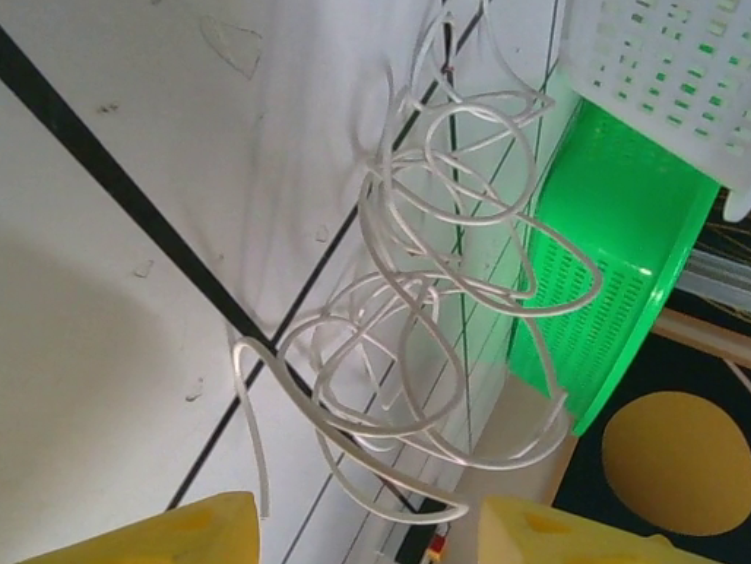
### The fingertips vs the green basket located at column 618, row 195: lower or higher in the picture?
Lower

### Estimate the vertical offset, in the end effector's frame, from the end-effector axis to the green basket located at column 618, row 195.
26 mm down

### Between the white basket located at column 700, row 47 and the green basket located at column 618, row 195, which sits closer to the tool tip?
The white basket

